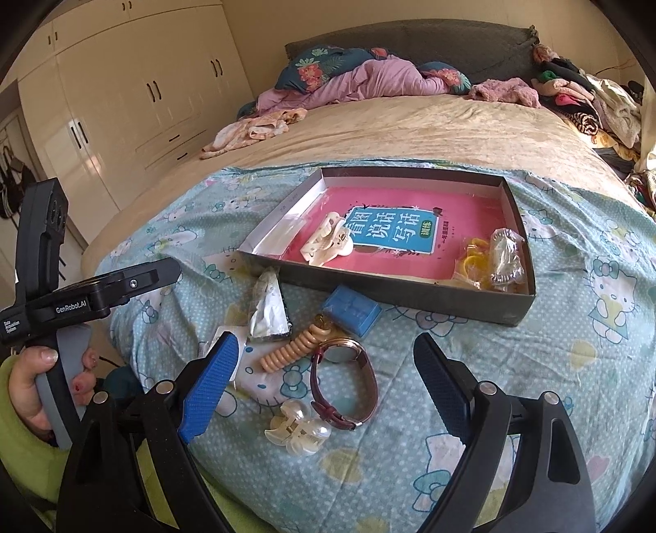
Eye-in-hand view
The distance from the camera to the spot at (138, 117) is 139.5 centimetres.
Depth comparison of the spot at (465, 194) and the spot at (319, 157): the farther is the spot at (319, 157).
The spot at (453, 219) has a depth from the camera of 28.5 centimetres.
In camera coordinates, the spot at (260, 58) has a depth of 195.3 centimetres.
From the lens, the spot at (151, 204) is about 73.4 centimetres away.
